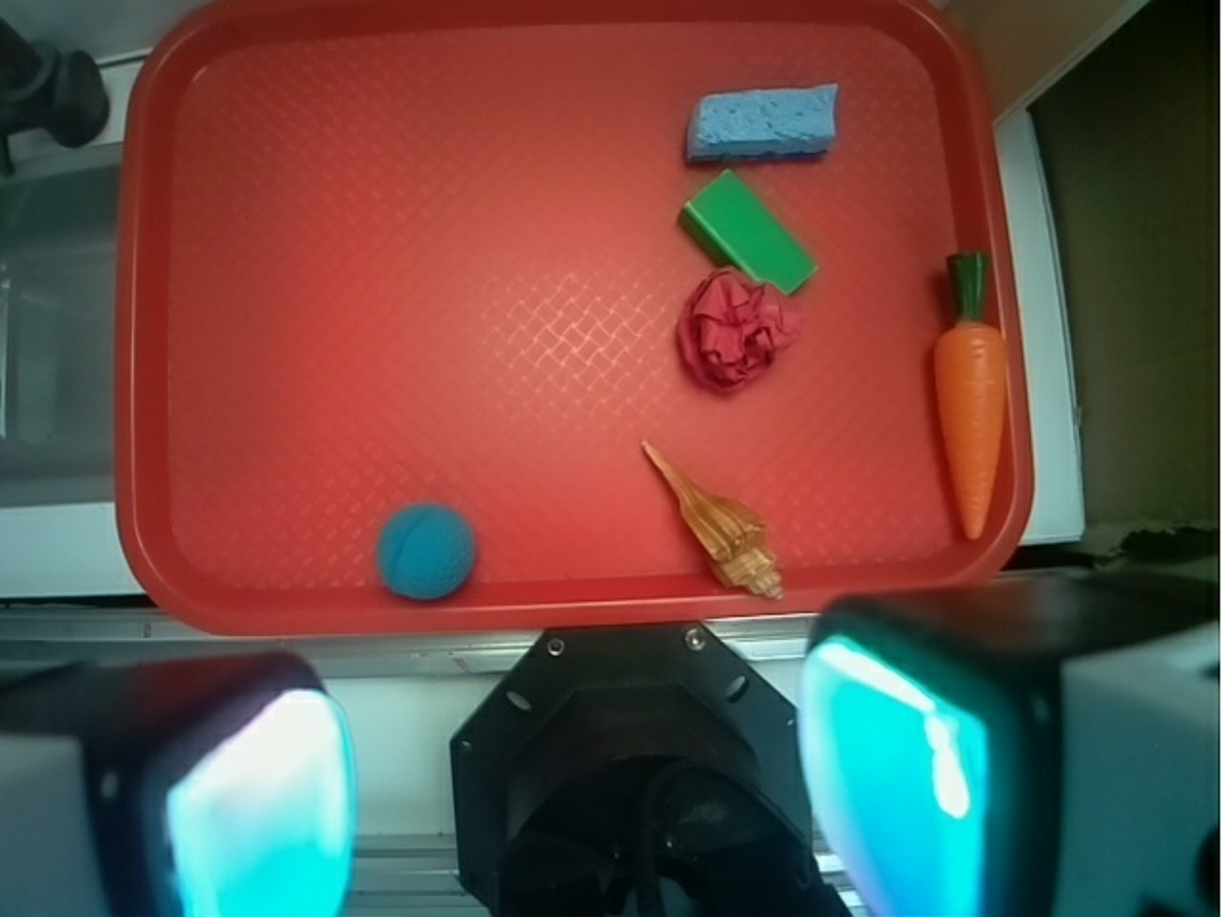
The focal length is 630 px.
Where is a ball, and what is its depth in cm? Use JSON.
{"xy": [426, 551], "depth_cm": 25.2}
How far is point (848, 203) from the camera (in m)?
0.291
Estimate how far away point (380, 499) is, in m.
0.282
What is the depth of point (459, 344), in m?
0.287
